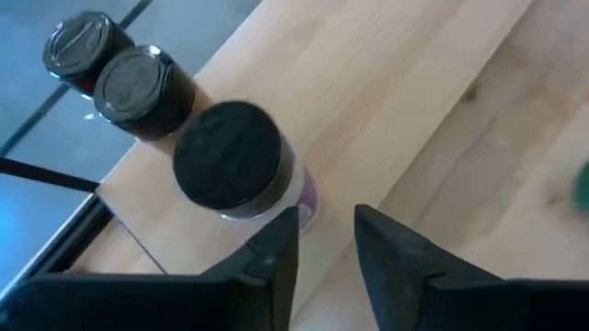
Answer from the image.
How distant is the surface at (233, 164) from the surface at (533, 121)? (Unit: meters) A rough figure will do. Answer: Roughly 0.25 metres.
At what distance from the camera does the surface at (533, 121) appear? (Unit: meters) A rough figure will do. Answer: Roughly 0.24 metres.
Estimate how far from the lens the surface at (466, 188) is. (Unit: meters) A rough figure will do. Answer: Roughly 0.24 metres.
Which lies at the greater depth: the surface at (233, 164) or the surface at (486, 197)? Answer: The surface at (486, 197).
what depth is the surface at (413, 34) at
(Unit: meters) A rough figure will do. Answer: Roughly 0.24 metres.
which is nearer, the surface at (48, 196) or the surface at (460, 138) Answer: The surface at (460, 138).
